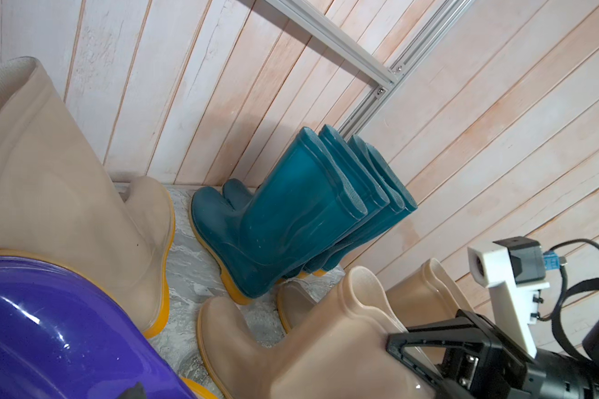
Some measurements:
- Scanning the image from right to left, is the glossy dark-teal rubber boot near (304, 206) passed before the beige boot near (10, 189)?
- Yes
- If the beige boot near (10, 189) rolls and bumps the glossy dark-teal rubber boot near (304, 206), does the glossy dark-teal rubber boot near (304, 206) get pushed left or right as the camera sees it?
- Right
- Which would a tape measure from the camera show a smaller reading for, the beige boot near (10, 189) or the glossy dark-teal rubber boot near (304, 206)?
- The beige boot
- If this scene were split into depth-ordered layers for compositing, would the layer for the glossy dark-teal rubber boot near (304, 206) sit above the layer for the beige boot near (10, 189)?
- No
